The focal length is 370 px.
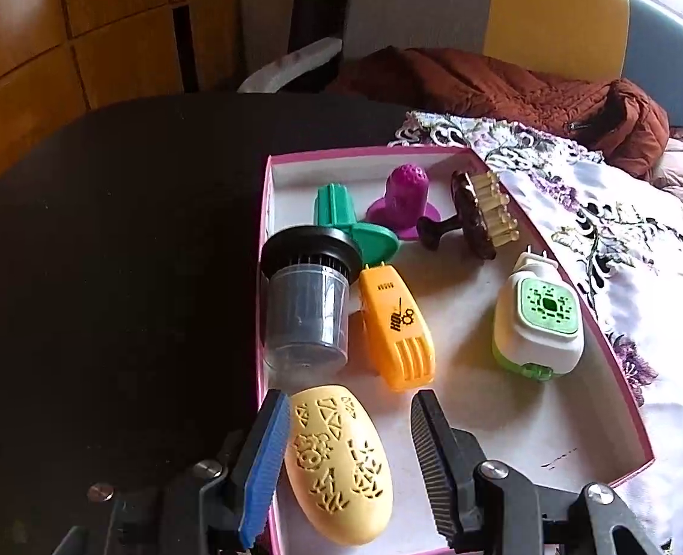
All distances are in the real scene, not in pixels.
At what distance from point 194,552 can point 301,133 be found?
41.7cm

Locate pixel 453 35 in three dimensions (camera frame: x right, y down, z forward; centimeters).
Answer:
(27.8, -62.5, 76.6)

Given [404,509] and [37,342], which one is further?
[37,342]

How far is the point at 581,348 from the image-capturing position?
15.9 centimetres

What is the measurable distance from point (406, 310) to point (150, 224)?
24.1 cm

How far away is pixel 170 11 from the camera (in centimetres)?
79.2

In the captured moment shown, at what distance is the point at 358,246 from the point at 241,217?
0.444 ft

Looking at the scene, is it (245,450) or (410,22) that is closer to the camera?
(245,450)

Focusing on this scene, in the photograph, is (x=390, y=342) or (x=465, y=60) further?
(x=465, y=60)

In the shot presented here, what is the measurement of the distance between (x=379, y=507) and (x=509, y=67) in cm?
89.6

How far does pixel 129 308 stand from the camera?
23.3cm

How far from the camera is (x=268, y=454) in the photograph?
0.273ft

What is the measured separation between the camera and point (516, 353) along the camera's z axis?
167 millimetres

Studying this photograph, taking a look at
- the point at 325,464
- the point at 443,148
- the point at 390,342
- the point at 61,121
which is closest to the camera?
the point at 325,464

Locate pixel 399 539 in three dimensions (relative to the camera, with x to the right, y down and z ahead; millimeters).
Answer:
(25, 116, 133)

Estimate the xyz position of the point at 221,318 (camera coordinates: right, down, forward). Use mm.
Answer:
(-76, 26, 226)

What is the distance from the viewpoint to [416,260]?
0.252m

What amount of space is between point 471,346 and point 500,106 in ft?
1.787

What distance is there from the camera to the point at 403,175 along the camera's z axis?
0.833 feet

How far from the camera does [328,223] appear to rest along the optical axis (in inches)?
8.93

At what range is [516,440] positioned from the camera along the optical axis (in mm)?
163

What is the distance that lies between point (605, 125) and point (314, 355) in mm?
725

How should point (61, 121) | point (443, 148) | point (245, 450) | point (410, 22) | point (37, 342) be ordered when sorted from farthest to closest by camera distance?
point (410, 22) → point (61, 121) → point (443, 148) → point (37, 342) → point (245, 450)
